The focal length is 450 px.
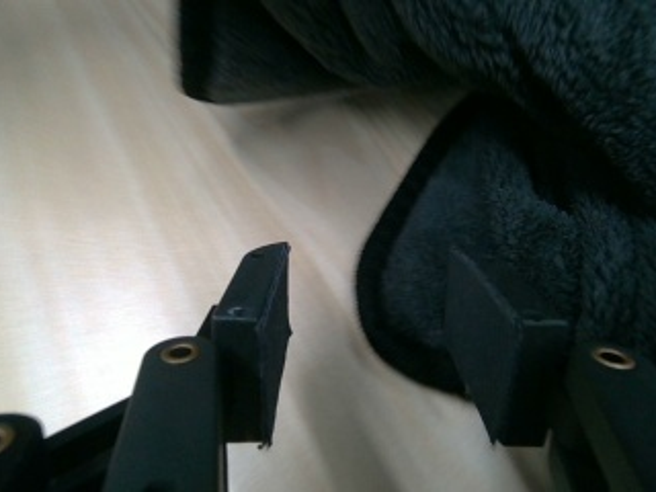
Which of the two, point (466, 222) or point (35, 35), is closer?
point (466, 222)

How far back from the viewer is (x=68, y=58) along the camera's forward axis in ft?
0.592

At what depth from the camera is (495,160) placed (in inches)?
5.85

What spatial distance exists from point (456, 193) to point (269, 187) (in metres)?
0.062

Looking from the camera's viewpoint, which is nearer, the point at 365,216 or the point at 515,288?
the point at 515,288

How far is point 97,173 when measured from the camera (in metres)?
0.153

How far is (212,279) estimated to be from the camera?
134 millimetres

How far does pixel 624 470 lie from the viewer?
0.050 meters

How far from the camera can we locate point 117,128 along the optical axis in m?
0.162

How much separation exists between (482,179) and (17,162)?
161 mm

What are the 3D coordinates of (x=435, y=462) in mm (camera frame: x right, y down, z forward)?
(27, 54, 111)

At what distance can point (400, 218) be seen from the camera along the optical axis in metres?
0.143

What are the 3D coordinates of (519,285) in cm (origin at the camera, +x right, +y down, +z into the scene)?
(3.4, 0.7, 8.0)

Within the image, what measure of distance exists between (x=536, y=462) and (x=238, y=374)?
0.071 meters

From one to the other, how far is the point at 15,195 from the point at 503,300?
0.156 metres

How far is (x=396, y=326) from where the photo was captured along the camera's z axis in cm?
12.5

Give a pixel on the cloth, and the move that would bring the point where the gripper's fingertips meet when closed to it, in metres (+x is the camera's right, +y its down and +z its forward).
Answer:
[546,206], offset (0.053, -0.018, 0.012)
